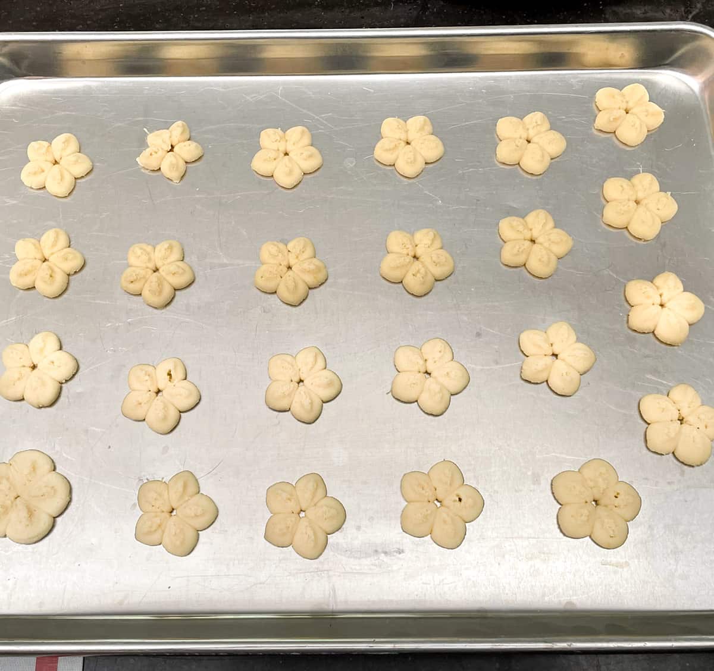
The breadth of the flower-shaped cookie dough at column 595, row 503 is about 45 mm.
